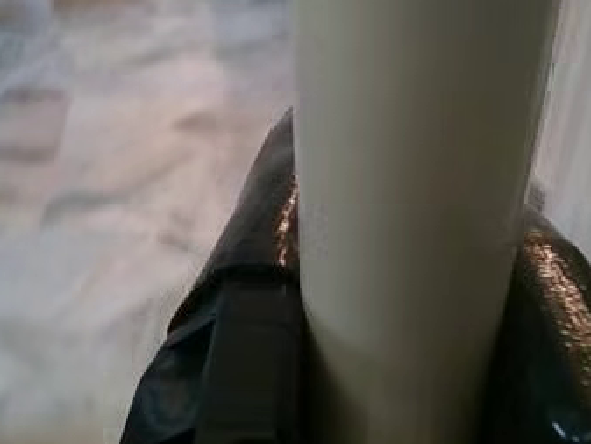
1. Say whether the spot at pixel column 477, row 260 is located less than 9 centimetres from the camera that shot this. Answer yes or no.
yes
2. What is the depth value of the spot at pixel column 418, row 320?
approximately 6.4 centimetres
3. Depth reading at the spot at pixel column 270, row 300?
approximately 6.8 centimetres
4. Give the 3D distance separating the spot at pixel column 462, row 383 and the spot at pixel column 418, row 320.
approximately 0.9 centimetres
5. How far is the spot at pixel column 462, row 383 from where the picture was taken?
approximately 6.8 centimetres
6. If you measured straight from the spot at pixel column 472, row 360 to the spot at pixel column 493, row 267 with a ruler, what would you get?
approximately 1.1 centimetres
